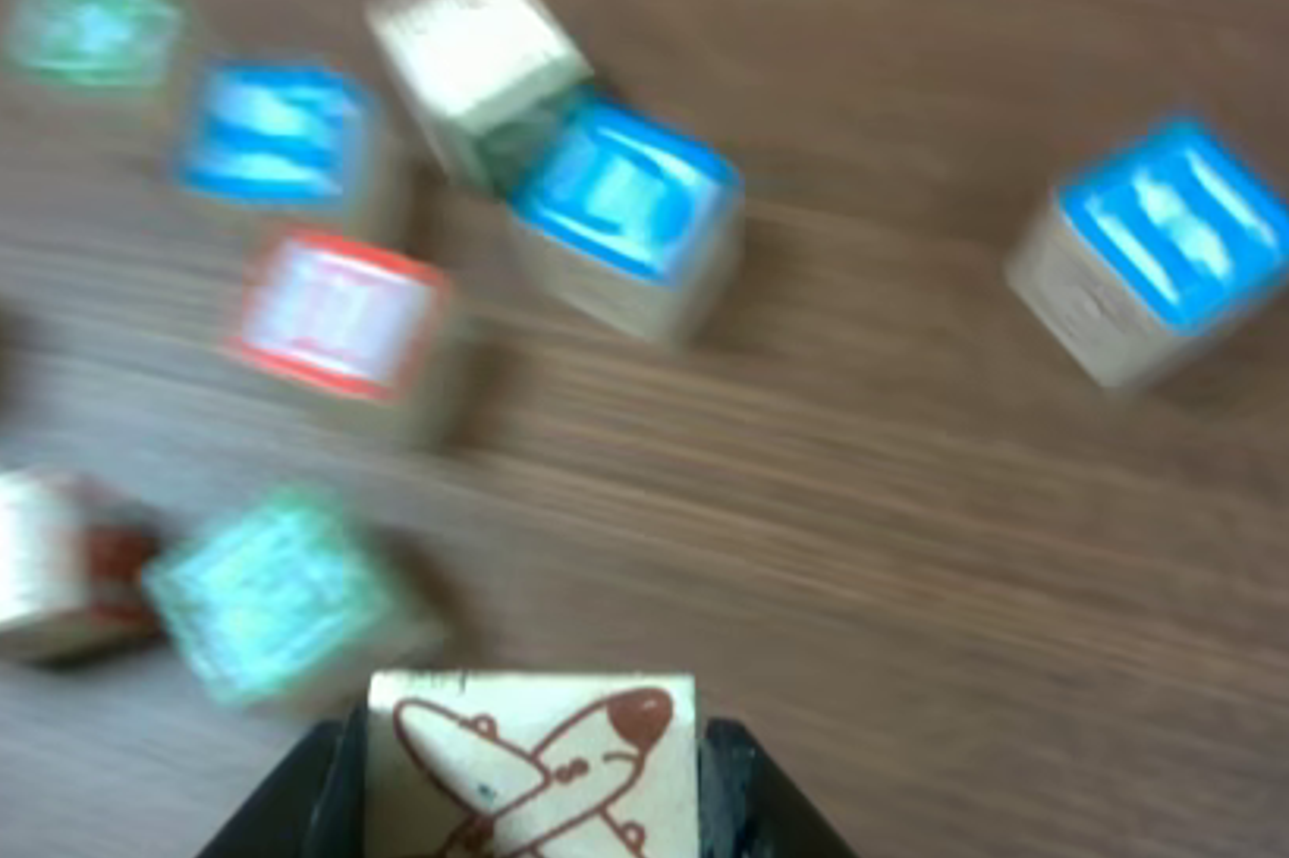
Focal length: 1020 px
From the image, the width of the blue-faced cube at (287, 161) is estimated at 1.8 in.
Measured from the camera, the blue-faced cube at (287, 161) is 8.1 in away.
